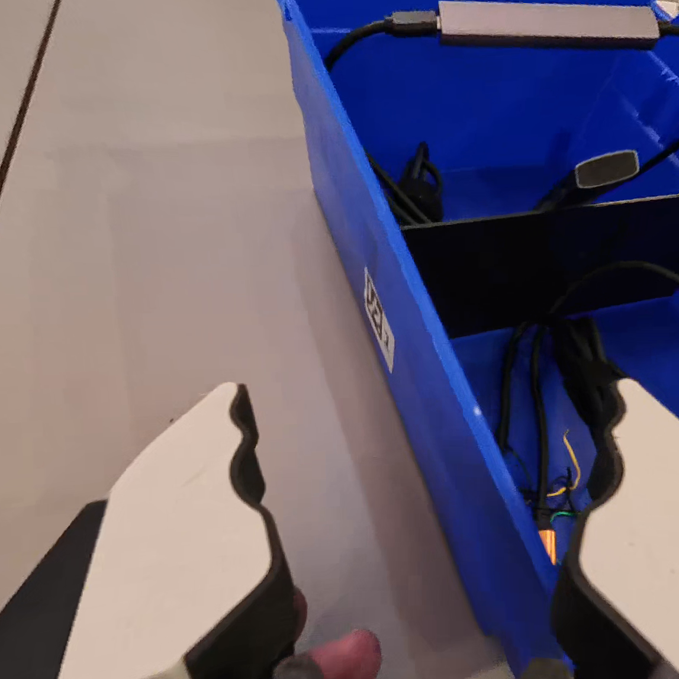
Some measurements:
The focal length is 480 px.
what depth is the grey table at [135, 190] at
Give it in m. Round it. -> 0.31 m.
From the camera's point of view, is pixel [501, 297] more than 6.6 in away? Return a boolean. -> True
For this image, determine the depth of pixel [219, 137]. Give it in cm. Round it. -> 34 cm.
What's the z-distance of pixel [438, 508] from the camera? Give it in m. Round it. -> 0.18 m.
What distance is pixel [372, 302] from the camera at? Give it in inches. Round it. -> 8 in.
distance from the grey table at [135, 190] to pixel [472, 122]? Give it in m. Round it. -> 0.20 m.
